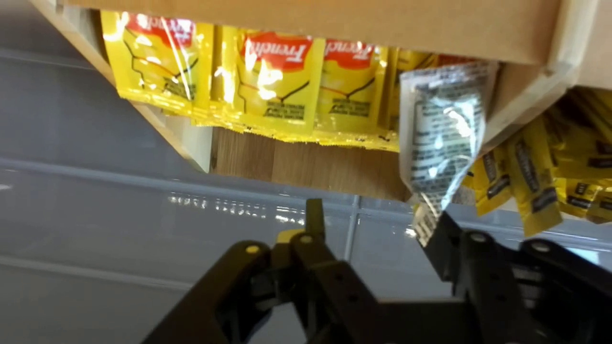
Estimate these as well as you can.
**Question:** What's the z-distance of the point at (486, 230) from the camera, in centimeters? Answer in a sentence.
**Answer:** The distance from the camera to the point at (486, 230) is 34.3 cm.

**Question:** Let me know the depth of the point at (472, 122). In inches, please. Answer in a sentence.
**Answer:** The point at (472, 122) lies at roughly 5.0 in from the camera.

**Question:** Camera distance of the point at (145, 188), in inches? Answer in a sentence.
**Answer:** Measured from the camera, the point at (145, 188) is 13.5 in away.

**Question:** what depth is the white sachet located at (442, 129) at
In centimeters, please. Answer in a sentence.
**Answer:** The white sachet located at (442, 129) lies at roughly 12.8 cm from the camera.

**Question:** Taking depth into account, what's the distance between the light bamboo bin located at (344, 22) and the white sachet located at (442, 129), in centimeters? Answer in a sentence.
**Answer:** The estimated distance from the white sachet located at (442, 129) to the light bamboo bin located at (344, 22) is 5.3 cm.

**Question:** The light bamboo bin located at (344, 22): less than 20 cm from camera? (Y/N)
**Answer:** Y

